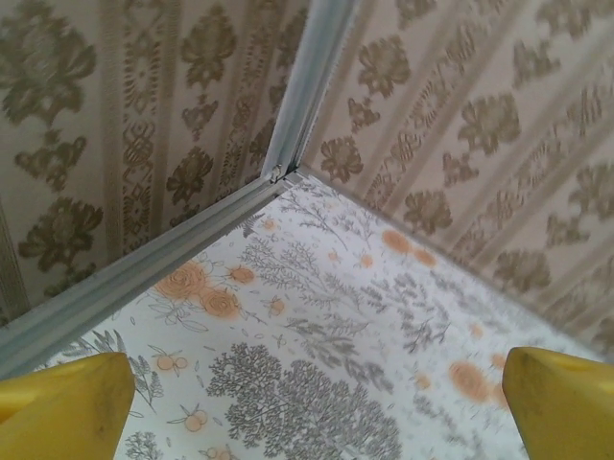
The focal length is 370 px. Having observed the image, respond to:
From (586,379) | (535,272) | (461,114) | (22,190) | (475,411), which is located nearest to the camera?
(586,379)

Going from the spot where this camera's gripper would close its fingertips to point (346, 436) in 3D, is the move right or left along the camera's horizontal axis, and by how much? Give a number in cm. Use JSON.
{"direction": "right", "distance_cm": 2.5}

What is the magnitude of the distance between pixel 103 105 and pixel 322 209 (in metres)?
0.271

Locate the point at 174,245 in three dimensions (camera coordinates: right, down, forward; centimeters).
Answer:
(-13.8, 1.5, 37.9)

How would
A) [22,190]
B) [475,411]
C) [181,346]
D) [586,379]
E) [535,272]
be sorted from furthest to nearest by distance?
[535,272] > [475,411] > [181,346] > [22,190] > [586,379]

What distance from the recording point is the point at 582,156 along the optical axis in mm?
393

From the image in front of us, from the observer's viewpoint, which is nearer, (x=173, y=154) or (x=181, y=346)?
(x=181, y=346)

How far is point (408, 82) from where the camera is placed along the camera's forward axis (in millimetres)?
445

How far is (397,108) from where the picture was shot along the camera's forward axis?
464 millimetres

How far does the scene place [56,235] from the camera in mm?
291

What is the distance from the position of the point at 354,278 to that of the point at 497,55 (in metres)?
0.280

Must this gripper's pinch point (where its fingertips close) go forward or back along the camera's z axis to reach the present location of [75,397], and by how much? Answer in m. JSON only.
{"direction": "back", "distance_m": 0.020}

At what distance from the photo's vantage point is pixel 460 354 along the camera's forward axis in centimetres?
37.1

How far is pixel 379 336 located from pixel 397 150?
0.251 meters

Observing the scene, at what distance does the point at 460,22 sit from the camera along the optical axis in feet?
1.284

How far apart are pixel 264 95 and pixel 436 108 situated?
0.671ft

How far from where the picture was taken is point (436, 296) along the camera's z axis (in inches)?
16.62

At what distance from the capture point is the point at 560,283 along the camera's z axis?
462 mm

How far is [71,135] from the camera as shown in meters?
0.254

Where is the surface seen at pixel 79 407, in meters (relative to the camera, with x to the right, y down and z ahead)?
(-0.047, 0.036, 0.075)

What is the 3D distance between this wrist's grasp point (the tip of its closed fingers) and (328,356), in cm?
23.9

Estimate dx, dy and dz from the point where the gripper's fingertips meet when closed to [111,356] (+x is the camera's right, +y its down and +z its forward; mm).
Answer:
(-49, -5, -6)

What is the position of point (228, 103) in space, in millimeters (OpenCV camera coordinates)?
(-85, -133, 390)

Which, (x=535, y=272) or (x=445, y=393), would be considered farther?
(x=535, y=272)

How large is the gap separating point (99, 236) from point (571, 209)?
495 millimetres

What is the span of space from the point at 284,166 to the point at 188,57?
25.6 cm
